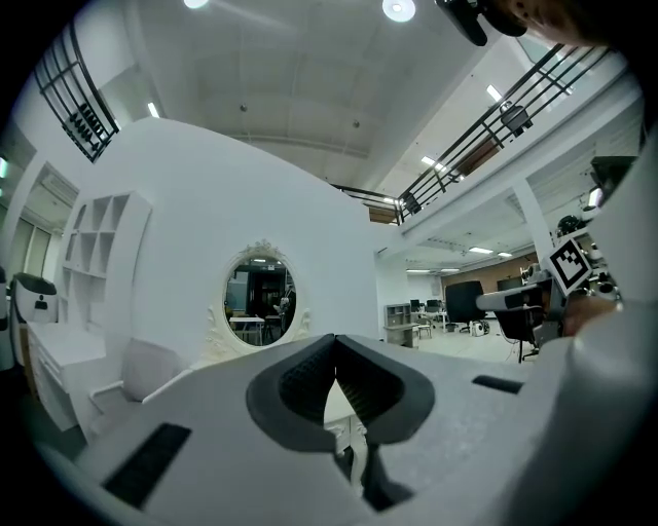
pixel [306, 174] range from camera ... 1.264 meters
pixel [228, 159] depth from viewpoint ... 1.072 meters
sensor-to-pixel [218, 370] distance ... 0.055 meters
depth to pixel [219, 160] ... 1.044 meters
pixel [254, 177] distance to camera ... 1.097 meters
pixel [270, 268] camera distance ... 1.011 meters
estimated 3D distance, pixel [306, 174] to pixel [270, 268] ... 0.883 meters
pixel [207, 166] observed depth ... 0.995 meters
